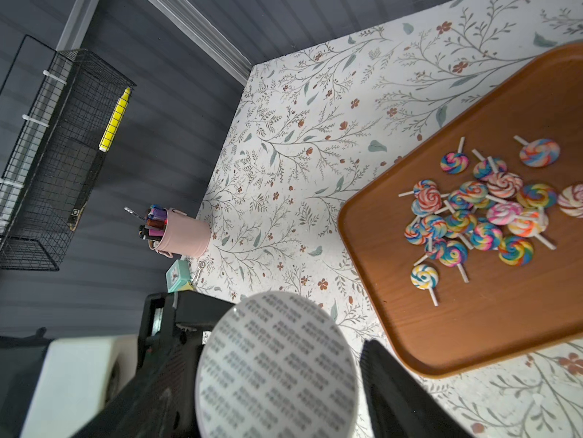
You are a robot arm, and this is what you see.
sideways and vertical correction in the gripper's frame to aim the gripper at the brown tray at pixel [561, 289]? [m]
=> 0.245 m to the right; 0.059 m down.
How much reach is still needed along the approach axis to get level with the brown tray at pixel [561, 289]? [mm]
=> Around 101 mm.
